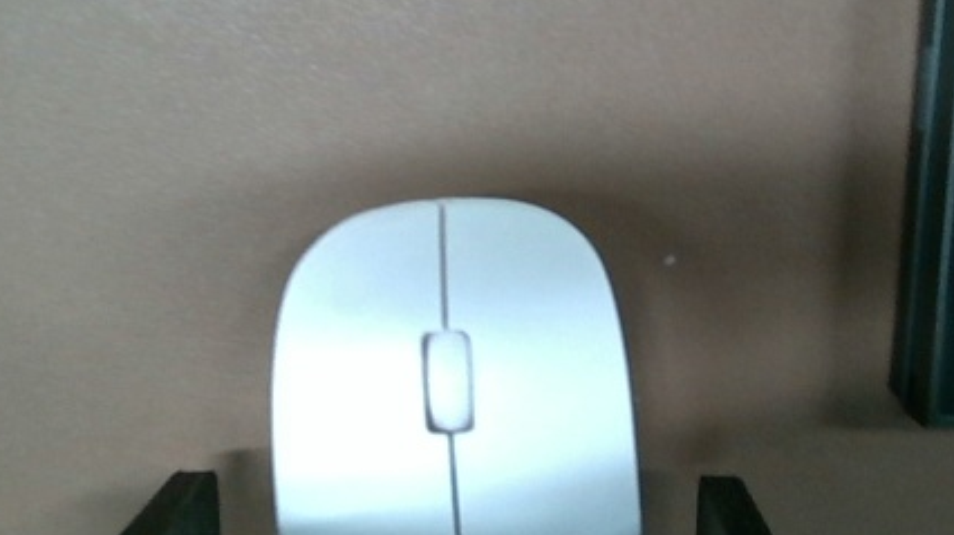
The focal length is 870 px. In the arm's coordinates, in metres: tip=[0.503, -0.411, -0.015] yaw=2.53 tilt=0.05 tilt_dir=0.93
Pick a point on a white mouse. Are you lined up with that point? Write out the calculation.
White mouse: pixel (457, 457)
Going straight down, the gripper lands at: (458, 501)
Error right in the image: about 0.002 m
Error up in the image: about 0.022 m
Image right, in the arm's axes = (cos(yaw), sin(yaw)) = (cos(2.53), sin(2.53)) = (-0.819, 0.574)
Image up, in the arm's axes = (-sin(yaw), cos(yaw)) = (-0.574, -0.819)
Move = error right * image right + error up * image up = 0.002 * (-0.819, 0.574) + 0.022 * (-0.574, -0.819) = (-0.014, -0.017) m
Target = tip + move = (0.503, -0.411) + (-0.014, -0.017) = (0.489, -0.428) m
Distance to move = sqrt((-0.014)^2 + (-0.017)^2) = 0.022 m
Lined up (within 0.02 m)? 0.022 >= 0.02, so no
